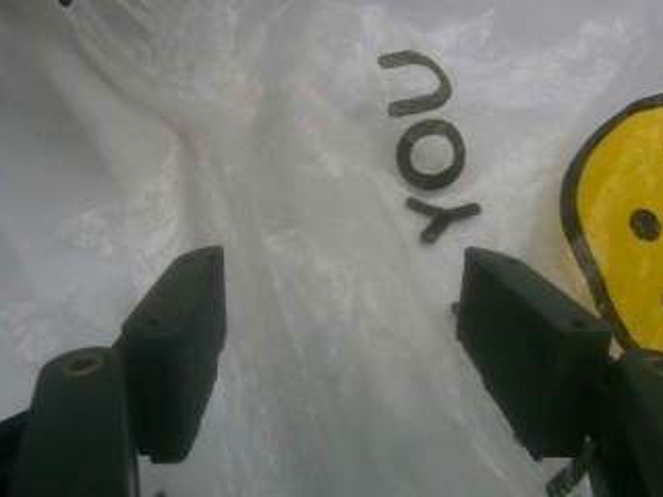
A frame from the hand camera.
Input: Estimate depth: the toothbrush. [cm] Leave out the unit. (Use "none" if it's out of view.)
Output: none
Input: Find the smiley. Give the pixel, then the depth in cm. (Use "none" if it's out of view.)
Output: (659, 226), 16.7 cm
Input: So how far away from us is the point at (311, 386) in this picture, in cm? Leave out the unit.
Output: 14.3
